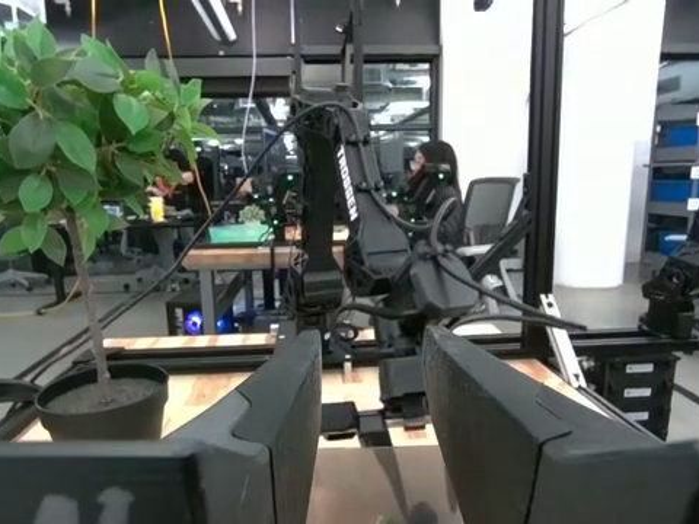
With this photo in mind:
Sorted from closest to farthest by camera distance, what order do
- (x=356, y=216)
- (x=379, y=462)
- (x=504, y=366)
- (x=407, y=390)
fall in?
(x=504, y=366) < (x=379, y=462) < (x=407, y=390) < (x=356, y=216)

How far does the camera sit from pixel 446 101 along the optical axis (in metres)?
4.842

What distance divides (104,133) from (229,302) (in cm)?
244.7

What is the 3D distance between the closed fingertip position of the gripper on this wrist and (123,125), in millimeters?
345

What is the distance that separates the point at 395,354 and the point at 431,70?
5.026m

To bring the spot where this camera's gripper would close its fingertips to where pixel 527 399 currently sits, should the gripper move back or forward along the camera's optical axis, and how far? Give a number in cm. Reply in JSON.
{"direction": "back", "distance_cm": 3.9}

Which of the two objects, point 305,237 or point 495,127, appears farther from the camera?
point 495,127

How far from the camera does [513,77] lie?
4760mm

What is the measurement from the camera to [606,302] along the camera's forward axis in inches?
164.41

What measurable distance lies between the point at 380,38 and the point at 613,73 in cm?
218.7

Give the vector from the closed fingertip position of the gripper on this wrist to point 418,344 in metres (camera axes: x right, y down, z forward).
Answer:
(0.063, 0.061, 0.358)

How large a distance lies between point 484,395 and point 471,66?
523.5 cm

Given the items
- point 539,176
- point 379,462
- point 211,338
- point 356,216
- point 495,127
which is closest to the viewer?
point 379,462

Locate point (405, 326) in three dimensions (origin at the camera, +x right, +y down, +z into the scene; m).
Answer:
(0.055, 0.065, 0.472)

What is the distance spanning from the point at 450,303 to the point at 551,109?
1.549 ft

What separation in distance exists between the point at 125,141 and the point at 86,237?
0.106 m

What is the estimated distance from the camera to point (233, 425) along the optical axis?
0.062 metres

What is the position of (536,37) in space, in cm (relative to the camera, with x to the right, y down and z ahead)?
(28.9, -34.8, 74.3)

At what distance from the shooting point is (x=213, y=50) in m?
4.508

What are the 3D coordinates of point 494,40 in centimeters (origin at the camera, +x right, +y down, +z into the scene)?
(141.9, -218.5, 471.3)

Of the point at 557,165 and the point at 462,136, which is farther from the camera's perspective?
the point at 462,136

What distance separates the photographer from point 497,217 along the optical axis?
8.827 ft

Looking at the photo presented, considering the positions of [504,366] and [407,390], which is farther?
[407,390]

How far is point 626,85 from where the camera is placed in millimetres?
4359

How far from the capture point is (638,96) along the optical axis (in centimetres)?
437.9

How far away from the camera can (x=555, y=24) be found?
73.2 cm

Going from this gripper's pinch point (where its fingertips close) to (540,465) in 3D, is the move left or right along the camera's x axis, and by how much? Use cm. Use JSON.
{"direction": "right", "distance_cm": 1.9}
